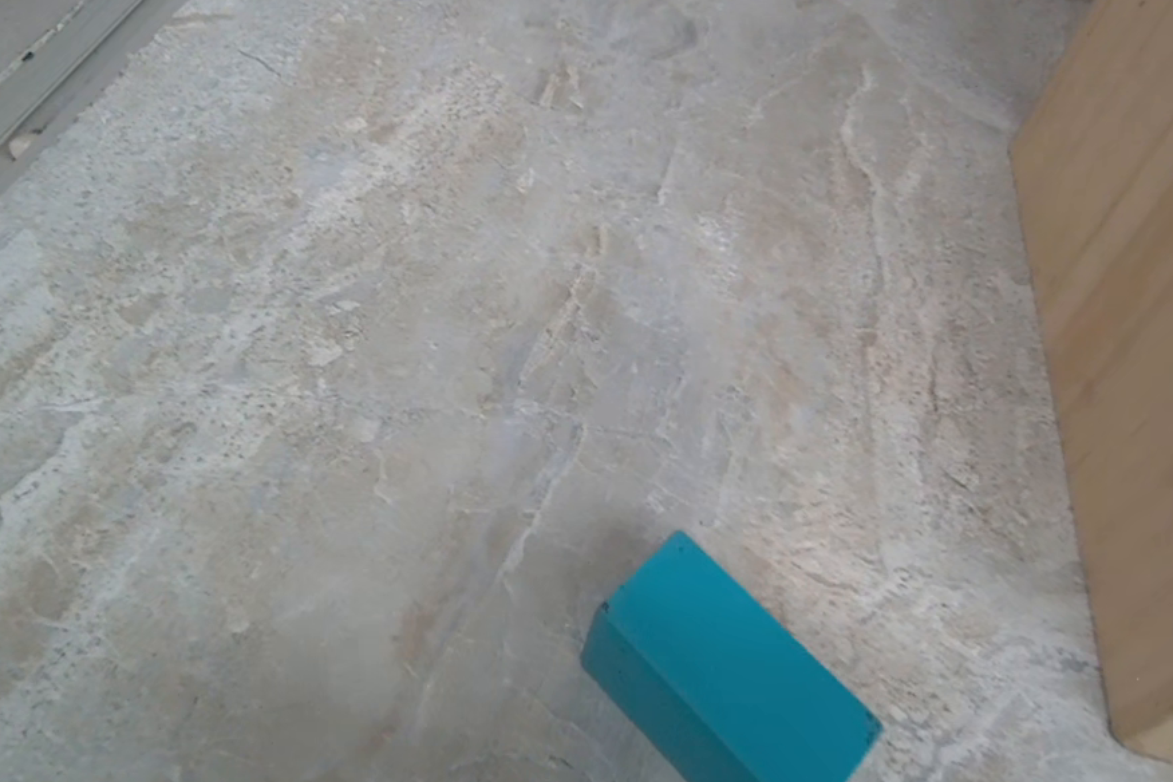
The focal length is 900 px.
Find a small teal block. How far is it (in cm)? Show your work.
Location: (727, 691)
Edge pixels: (665, 758), (790, 633)
Size in the image = √((790 - 665)² + (758 - 633)²) = 177 px
Real size ≈ 3.3 cm
Distance = focal length × real size / size in the image = 900 × 3.3 / 177 = 16.8 cm
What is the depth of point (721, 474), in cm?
21.6
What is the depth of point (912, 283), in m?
0.262
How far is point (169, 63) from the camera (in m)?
0.292
